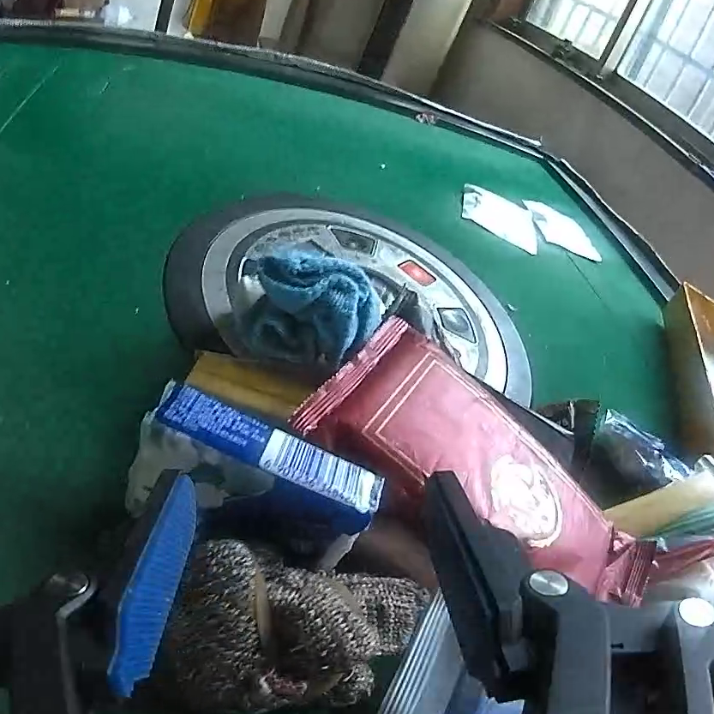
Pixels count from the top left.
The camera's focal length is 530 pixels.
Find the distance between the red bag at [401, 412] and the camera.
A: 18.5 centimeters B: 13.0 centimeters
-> A
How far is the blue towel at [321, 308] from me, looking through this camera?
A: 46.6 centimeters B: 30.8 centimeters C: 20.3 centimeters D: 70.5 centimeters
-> C
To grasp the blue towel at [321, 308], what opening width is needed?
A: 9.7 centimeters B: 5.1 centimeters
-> B
